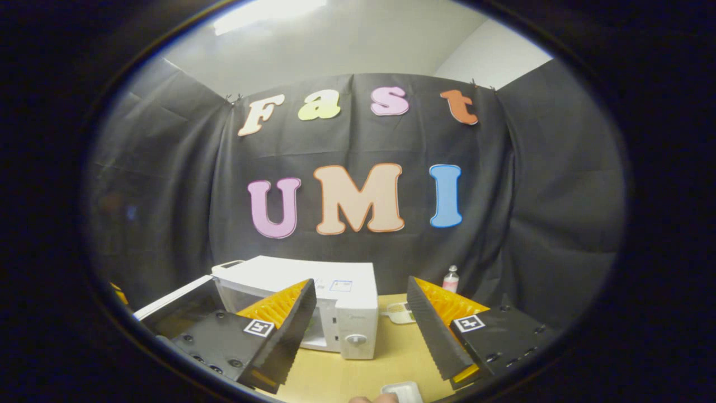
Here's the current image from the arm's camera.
(1) What distance is the spot at pixel (402, 239) from the camera at in centimetres? Digits only.
Solution: 75.1
(2) I need to know which is nearer the camera, the spot at pixel (258, 288) or the spot at pixel (293, 214).
Solution: spot at pixel (258, 288)
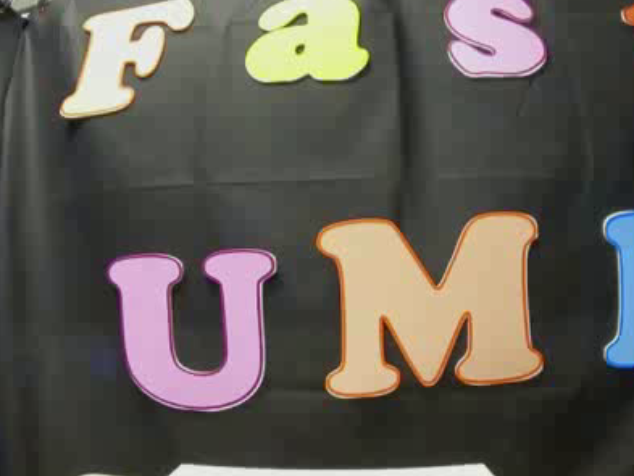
(3) What distance is the spot at pixel (128, 409) from the camera at in centimetres? Digits only.
Solution: 82.1
(4) I need to know which is nearer the camera, the spot at pixel (257, 50) or the spot at pixel (555, 236).
Solution: spot at pixel (555, 236)
